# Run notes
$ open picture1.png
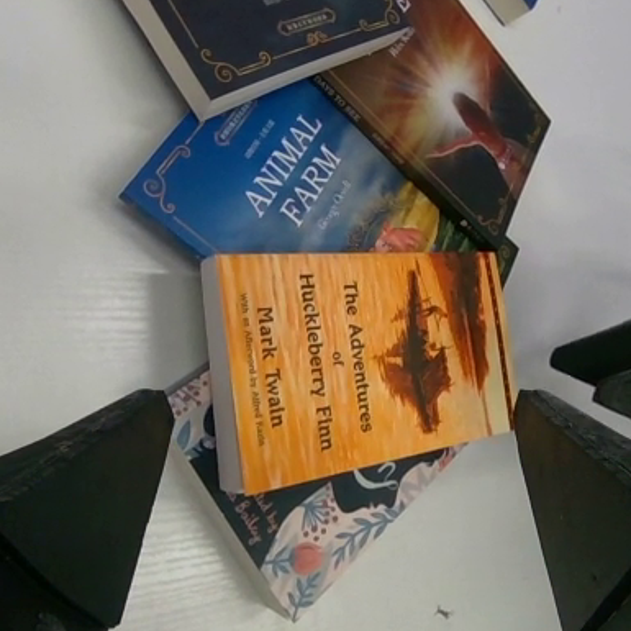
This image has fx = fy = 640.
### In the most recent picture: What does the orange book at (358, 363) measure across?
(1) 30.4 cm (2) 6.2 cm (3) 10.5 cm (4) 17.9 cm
3

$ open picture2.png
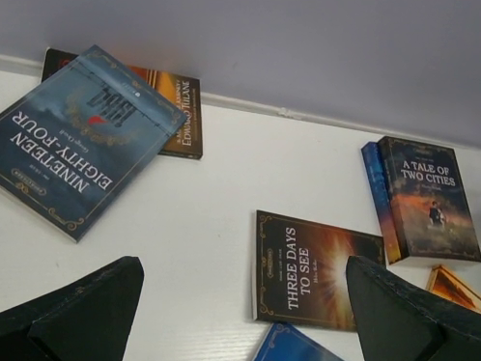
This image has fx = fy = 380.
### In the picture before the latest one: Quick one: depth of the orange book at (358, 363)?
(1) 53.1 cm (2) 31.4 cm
2

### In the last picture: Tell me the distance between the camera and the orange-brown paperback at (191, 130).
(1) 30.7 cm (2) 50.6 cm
2

